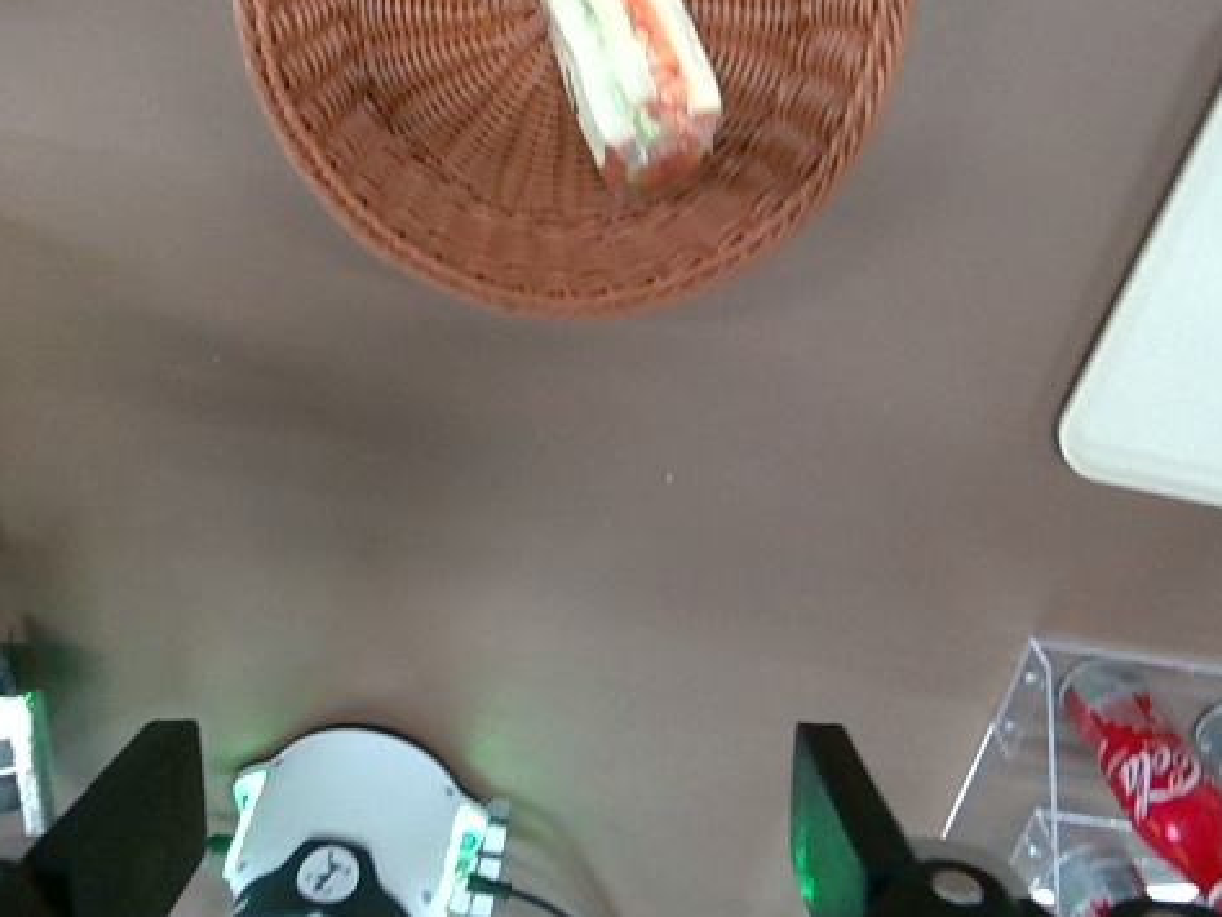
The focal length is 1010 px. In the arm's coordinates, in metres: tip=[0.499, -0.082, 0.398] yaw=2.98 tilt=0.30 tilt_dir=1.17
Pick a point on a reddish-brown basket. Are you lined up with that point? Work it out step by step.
Reddish-brown basket: at (386, 3)
Going straight down, the gripper lands at: (604, 184)
Offset right in the picture: about -0.104 m
Offset up in the picture: about 0.086 m
Picture right, in the arm's axes = (cos(yaw), sin(yaw)) = (cos(2.98), sin(2.98)) = (-0.987, 0.161)
Picture up, in the arm's axes = (-sin(yaw), cos(yaw)) = (-0.161, -0.987)
Move = offset right * picture right + offset up * picture up = -0.104 * (-0.987, 0.161) + 0.086 * (-0.161, -0.987) = (0.089, -0.102) m
New position = tip + move = (0.499, -0.082) + (0.089, -0.102) = (0.588, -0.184) m
Length of the move = sqrt(0.089^2 + (-0.102)^2) = 0.135 m
Lined up (within 0.02 m)? 0.135 >= 0.02, so no
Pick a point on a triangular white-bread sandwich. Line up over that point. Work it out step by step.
Triangular white-bread sandwich: at (639, 78)
Going straight down, the gripper lands at: (604, 184)
Offset right in the picture: about 0.018 m
Offset up in the picture: about 0.066 m
Picture right, in the arm's axes = (cos(yaw), sin(yaw)) = (cos(2.98), sin(2.98)) = (-0.987, 0.161)
Picture up, in the arm's axes = (-sin(yaw), cos(yaw)) = (-0.161, -0.987)
Move = offset right * picture right + offset up * picture up = 0.018 * (-0.987, 0.161) + 0.066 * (-0.161, -0.987) = (-0.028, -0.062) m
New position = tip + move = (0.499, -0.082) + (-0.028, -0.062) = (0.471, -0.144) m
Length of the move = sqrt((-0.028)^2 + (-0.062)^2) = 0.068 m
Already lined up (within 0.02 m)? 0.068 >= 0.02, so no
